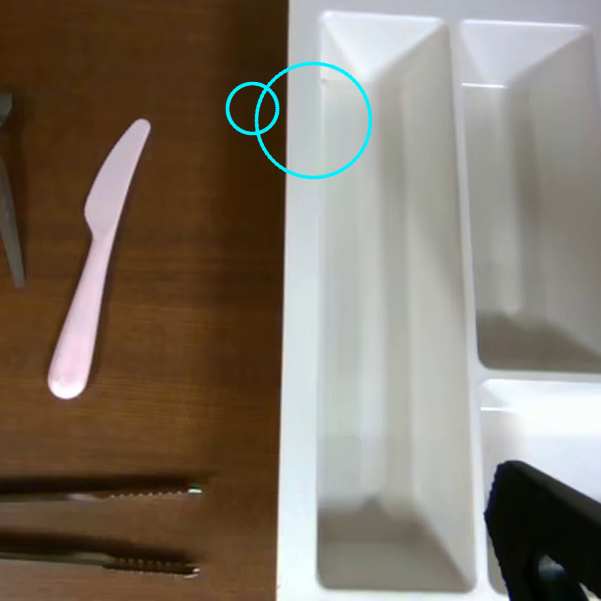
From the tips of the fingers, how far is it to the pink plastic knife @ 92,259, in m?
0.241

